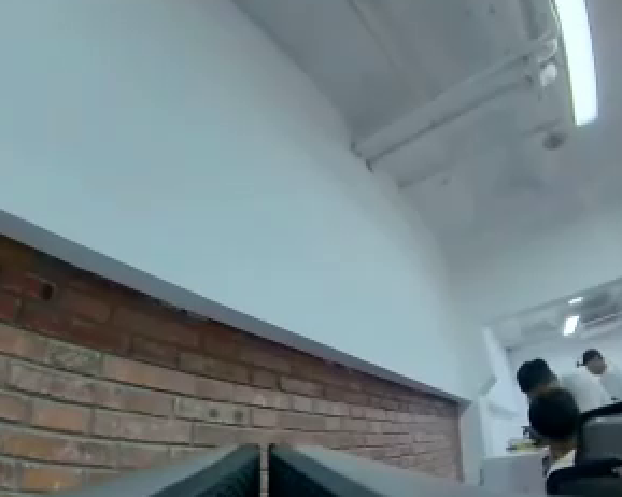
Of the spot at pixel column 440, row 173 and the spot at pixel column 384, row 381, nearest the camera position is the spot at pixel column 384, row 381.
The range from the camera to the spot at pixel column 513, row 220 is 3.07 metres.
Measured from the camera, the spot at pixel column 528, row 72 is 1.58 metres away.
From the spot at pixel column 78, row 39 to the spot at pixel column 440, row 173 it is 2.63 metres.
The spot at pixel column 119, row 41 sits 0.73 metres from the camera.
Ranking the spot at pixel column 509, row 272 and the spot at pixel column 78, row 39 by depth, the farther comes out as the spot at pixel column 509, row 272.
